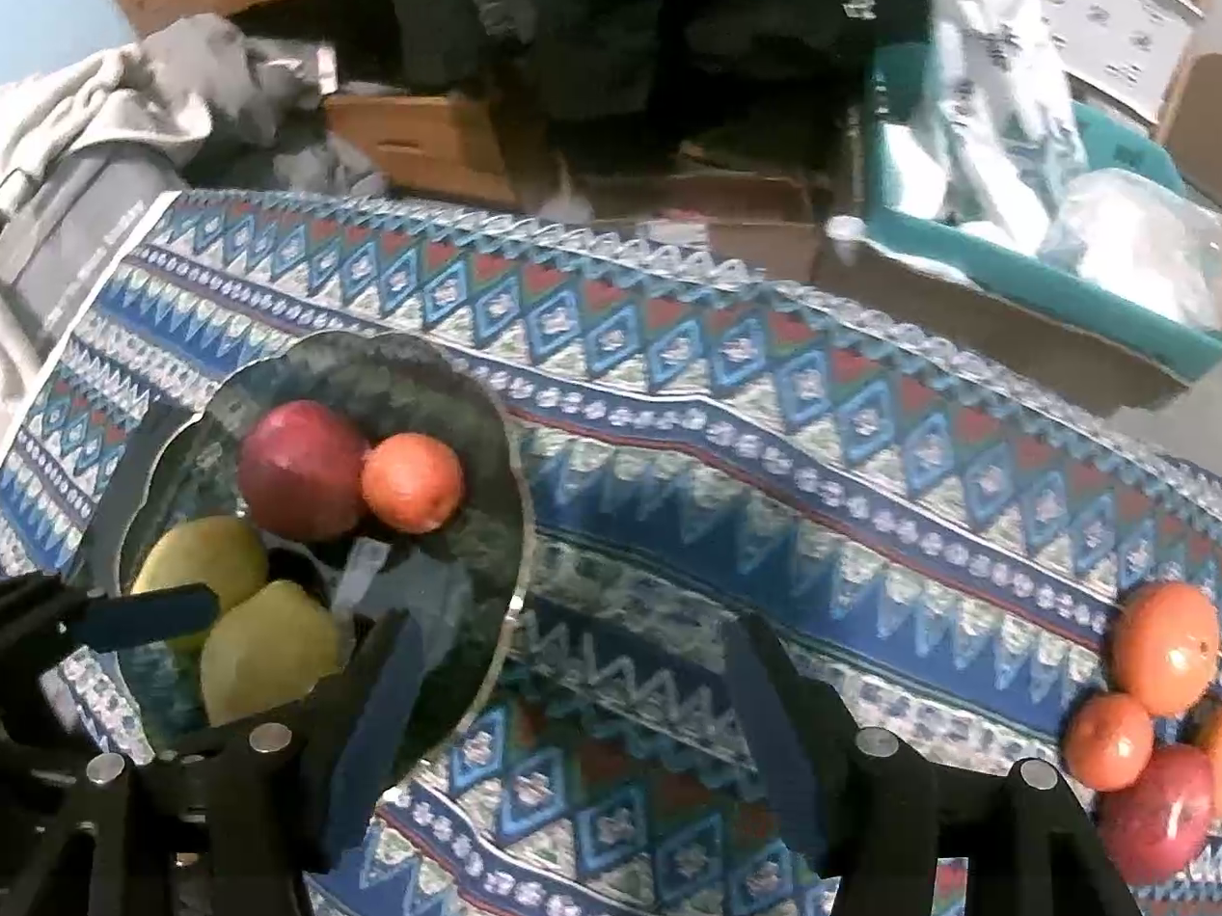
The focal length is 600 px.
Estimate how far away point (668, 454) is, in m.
0.250
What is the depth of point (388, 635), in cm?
10.4
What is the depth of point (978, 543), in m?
0.233
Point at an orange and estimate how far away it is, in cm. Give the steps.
Position in the image: (413, 483)
Edges: (360, 484), (465, 484)
Size in the image = 465 − 360 = 105 px
Actual size ≈ 4.9 cm
Distance from the camera = focal length × actual size ÷ size in the image = 600 × 4.9 ÷ 105 = 28.0 cm
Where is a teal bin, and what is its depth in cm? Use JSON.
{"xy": [1058, 275], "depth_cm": 29.2}
